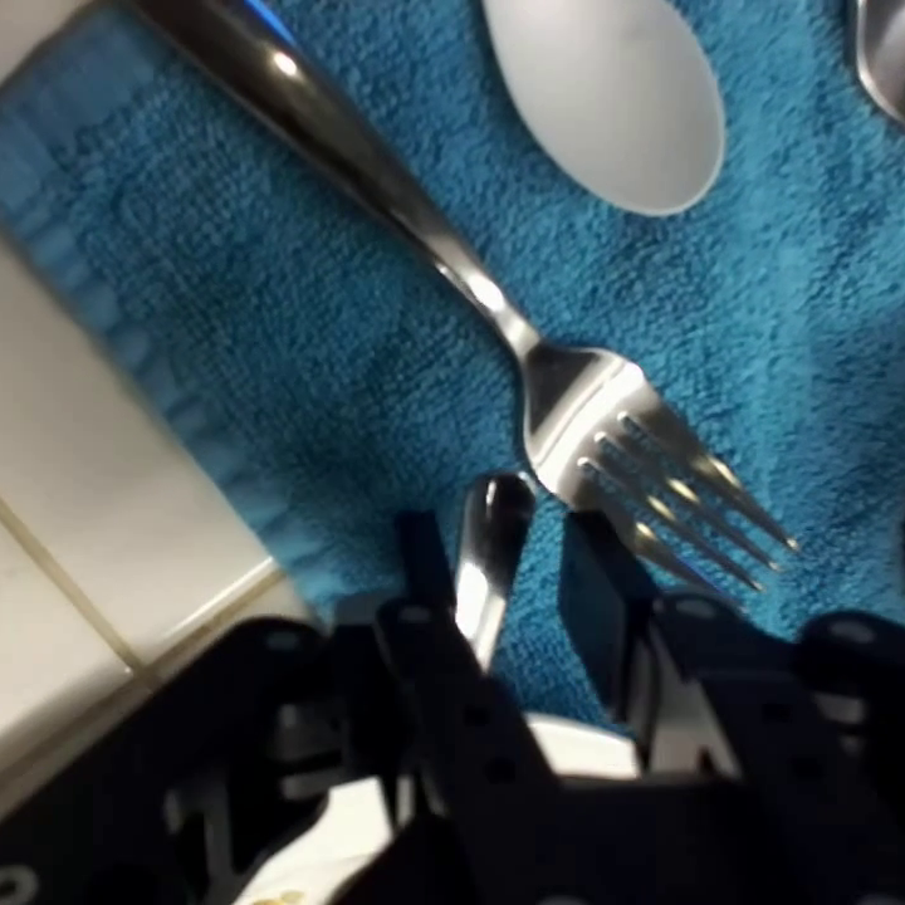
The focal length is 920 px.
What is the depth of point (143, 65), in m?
0.150
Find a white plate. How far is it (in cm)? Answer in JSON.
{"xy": [326, 856], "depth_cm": 17.7}
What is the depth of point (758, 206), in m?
0.185
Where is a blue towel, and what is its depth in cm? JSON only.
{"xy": [879, 274], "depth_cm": 19.5}
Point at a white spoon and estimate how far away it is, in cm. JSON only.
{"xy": [600, 58], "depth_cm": 16.5}
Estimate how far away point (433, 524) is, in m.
0.159
